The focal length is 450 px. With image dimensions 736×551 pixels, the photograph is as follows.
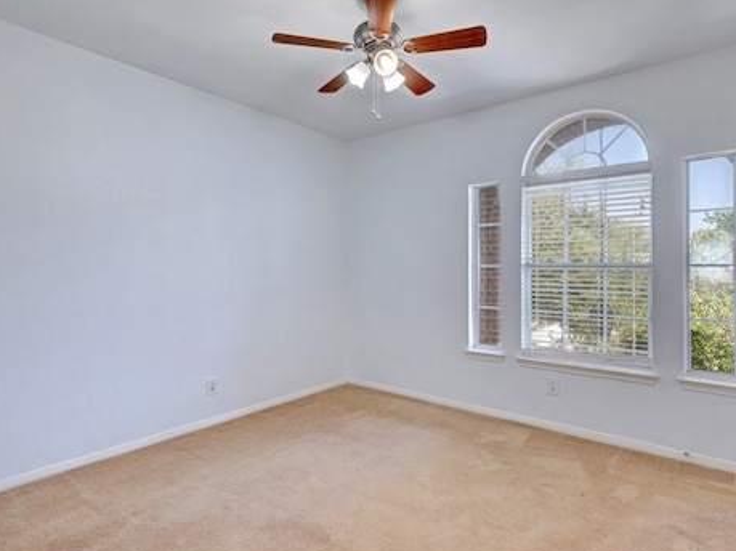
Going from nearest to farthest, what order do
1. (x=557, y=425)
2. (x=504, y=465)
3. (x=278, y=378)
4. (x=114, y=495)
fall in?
(x=114, y=495), (x=504, y=465), (x=557, y=425), (x=278, y=378)

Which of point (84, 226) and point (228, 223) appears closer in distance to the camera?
point (84, 226)

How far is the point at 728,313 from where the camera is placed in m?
3.00

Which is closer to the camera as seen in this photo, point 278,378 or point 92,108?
point 92,108

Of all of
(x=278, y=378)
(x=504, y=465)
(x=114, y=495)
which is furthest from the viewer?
(x=278, y=378)

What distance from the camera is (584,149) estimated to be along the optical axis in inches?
141

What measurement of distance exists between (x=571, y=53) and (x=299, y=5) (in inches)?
70.4

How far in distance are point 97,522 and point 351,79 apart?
271cm

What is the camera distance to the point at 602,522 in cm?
232

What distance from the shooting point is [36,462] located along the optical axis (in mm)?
2670

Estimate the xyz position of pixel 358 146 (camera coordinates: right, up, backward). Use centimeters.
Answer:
(-11, 140, -488)

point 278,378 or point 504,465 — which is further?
point 278,378

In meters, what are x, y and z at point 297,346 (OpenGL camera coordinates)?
(-0.70, -0.70, -4.43)

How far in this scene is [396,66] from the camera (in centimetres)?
238

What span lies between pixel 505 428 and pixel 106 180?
3.48m

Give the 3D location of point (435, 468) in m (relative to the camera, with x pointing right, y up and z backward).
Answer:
(0.43, -1.24, -2.93)

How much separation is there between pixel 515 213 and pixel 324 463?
8.18 ft

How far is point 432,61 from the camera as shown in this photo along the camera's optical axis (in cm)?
307

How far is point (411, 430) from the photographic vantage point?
3.60 meters

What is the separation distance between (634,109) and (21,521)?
4.50 meters

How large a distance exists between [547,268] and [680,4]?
1.90 metres

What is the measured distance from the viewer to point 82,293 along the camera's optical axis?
2894mm

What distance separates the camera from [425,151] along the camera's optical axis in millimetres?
4361
